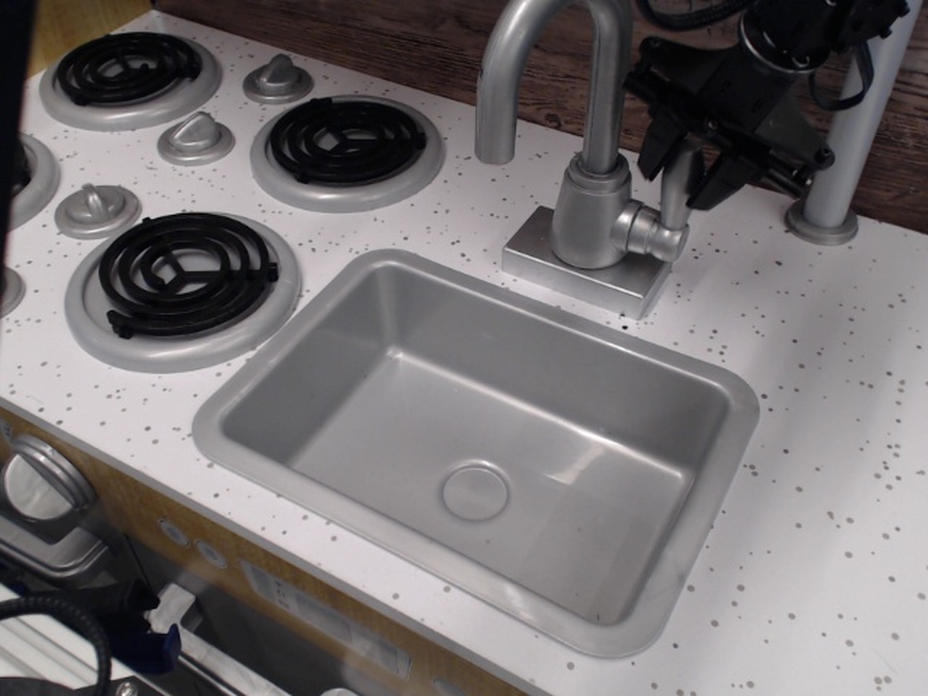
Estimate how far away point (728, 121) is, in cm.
40.2
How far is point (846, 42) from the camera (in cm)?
34.9
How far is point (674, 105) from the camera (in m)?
0.418
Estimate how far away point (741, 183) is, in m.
0.425
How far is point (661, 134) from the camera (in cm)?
42.8
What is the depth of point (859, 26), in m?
0.341
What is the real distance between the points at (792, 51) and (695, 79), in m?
0.057
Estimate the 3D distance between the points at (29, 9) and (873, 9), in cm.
31.2
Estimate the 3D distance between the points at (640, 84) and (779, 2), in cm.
8.4
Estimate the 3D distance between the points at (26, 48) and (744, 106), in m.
0.335
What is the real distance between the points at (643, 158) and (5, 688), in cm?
35.4
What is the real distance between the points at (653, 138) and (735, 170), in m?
0.043
